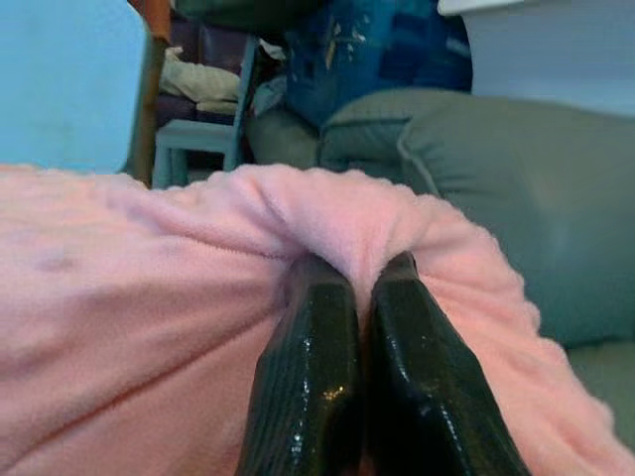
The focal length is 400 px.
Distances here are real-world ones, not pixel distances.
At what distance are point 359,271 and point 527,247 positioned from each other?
0.675 ft

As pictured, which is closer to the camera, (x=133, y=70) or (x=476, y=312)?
(x=476, y=312)

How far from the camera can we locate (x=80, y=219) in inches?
5.40

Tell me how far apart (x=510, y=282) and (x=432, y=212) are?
0.035 m

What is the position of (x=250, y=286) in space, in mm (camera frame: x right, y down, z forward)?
(-18, 13, 102)

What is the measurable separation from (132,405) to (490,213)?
237 mm

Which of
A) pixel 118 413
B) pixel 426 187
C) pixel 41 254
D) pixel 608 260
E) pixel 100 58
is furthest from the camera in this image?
pixel 100 58

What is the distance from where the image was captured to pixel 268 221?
0.108 metres

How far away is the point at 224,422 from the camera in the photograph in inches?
3.33

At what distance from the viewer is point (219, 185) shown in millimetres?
125

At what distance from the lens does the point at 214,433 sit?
83mm

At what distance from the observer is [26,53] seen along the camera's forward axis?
40.0cm

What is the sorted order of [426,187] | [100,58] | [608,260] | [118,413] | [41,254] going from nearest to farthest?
1. [118,413]
2. [41,254]
3. [608,260]
4. [426,187]
5. [100,58]

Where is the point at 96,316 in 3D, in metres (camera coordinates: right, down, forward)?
(-0.048, 0.018, 0.086)

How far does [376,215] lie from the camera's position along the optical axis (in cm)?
10.0

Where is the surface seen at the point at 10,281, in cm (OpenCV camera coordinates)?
(-6.9, 1.1, 9.0)

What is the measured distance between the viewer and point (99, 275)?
93mm

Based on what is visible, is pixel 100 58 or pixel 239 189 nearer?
pixel 239 189

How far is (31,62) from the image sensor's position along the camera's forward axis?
40.3 cm

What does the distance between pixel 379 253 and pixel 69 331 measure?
0.219ft

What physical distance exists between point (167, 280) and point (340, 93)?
0.662 meters

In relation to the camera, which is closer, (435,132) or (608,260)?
(608,260)
